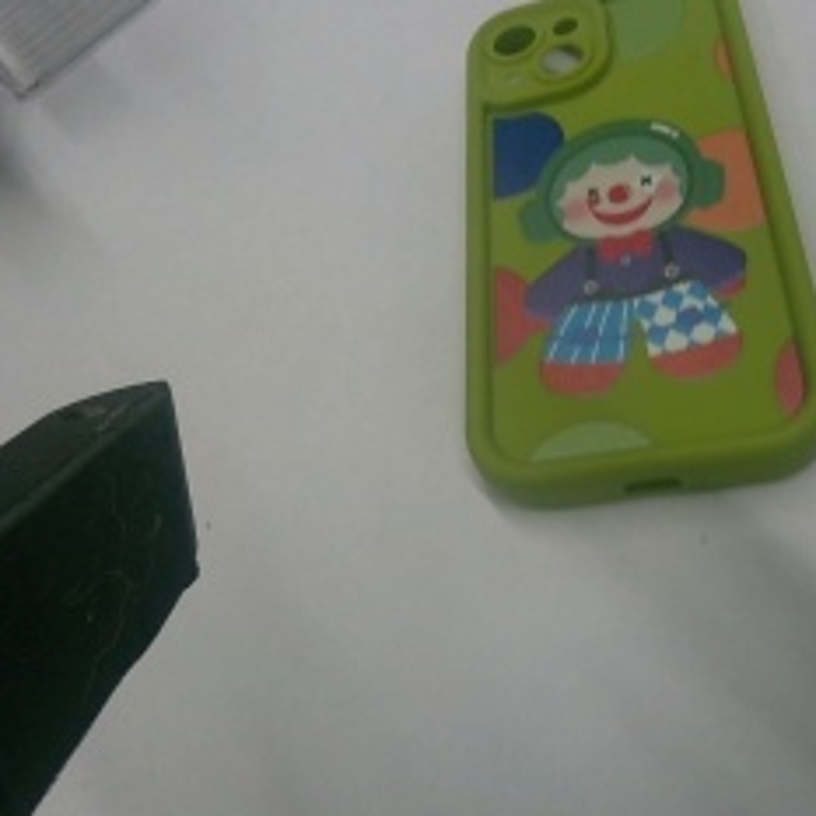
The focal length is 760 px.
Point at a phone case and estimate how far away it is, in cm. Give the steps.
Location: (653, 376)
Endpoints: (471, 252), (803, 252)
Apparent span = 803 - 471 = 332 px
Physical span ≈ 7.5 cm
Depth = focal length × physical span / apparent span = 760 × 7.5 / 332 = 17.2 cm
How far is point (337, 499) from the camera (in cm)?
17.9
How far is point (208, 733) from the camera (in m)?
0.162
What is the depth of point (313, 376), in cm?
19.8
